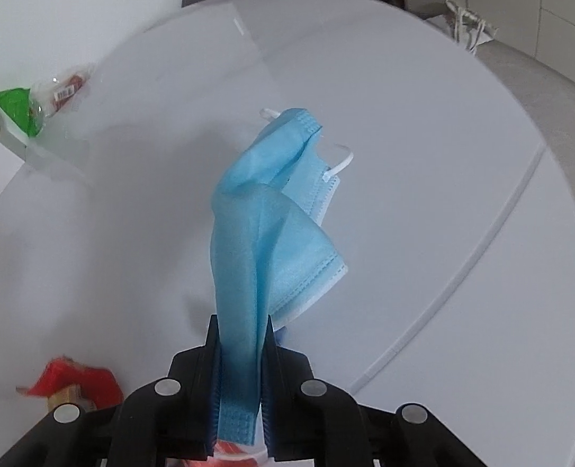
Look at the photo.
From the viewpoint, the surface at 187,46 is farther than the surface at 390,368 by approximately 28.2 cm.
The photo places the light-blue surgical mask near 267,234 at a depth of 12.4 cm.
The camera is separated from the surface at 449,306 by 17.8 cm.
